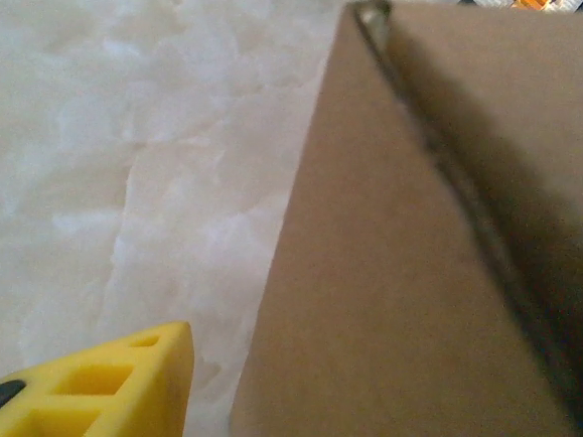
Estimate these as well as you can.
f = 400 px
the box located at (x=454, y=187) side relative to gripper (left/right):
right
gripper-frame vertical shift to the box (cm; positive means up):
5
